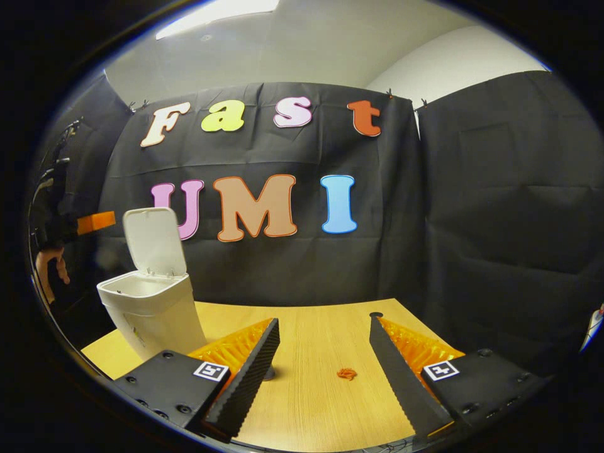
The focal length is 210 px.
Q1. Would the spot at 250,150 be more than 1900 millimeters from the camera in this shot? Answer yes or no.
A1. No.

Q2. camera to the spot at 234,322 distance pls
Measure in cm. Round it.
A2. It's 68 centimeters away.

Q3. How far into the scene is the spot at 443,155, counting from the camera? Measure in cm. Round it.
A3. I'd say 84 centimeters.

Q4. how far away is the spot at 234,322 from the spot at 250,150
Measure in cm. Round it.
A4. Around 85 centimeters.

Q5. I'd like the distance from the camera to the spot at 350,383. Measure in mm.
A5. Maybe 336 millimeters.

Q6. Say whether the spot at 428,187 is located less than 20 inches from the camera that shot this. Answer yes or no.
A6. No.

